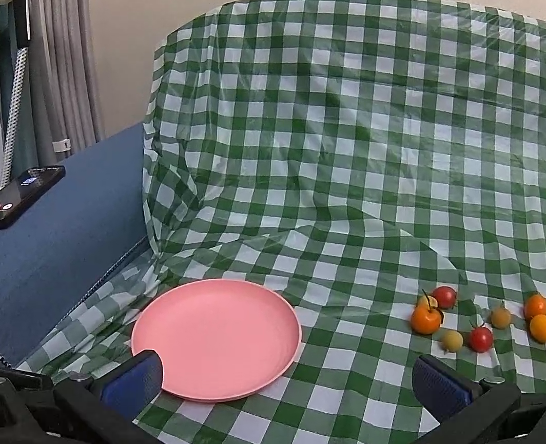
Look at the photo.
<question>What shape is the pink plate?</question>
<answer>The pink plate is round.</answer>
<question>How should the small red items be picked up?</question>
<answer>Grip them gently so they don't get squashed or roll away.</answer>
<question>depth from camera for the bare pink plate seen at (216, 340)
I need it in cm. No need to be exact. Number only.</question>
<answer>44</answer>
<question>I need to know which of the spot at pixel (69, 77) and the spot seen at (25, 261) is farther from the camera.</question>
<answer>spot at pixel (69, 77)</answer>
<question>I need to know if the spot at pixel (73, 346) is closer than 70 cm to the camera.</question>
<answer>yes</answer>
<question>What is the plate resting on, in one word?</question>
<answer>Cloth</answer>
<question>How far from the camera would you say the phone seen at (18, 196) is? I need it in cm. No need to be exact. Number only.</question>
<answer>42</answer>
